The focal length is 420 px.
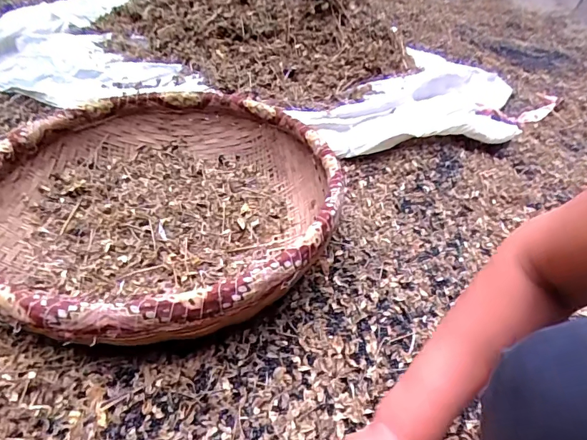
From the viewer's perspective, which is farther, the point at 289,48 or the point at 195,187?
the point at 289,48

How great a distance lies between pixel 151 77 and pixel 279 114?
520 millimetres

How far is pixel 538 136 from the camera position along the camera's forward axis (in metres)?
1.24

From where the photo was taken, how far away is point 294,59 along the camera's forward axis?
1112mm

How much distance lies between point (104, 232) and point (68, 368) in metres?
0.23

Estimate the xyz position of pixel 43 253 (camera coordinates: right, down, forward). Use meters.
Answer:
(-0.389, 0.052, 0.649)

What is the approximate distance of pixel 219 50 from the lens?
1129mm

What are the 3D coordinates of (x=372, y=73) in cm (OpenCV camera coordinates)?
(21.1, -38.8, 110.9)

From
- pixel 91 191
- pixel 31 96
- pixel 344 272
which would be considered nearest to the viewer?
pixel 344 272

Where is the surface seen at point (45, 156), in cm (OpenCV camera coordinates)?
(-44.9, -11.5, 75.5)

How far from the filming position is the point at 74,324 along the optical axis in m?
0.45

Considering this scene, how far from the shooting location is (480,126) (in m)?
1.07

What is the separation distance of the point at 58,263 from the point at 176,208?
0.20 metres

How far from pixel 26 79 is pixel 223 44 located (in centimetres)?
52.4

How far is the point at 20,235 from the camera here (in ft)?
2.18

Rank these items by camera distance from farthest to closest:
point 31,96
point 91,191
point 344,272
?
point 31,96 > point 91,191 > point 344,272

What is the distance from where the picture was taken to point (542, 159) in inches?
43.44

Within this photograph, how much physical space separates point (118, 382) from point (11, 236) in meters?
0.31

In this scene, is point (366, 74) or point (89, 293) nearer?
point (89, 293)

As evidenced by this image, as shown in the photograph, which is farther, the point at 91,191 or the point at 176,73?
the point at 176,73

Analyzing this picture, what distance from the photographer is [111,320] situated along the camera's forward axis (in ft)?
1.45

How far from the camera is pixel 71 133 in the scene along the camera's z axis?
0.79 meters

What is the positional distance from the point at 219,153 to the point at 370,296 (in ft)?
1.43
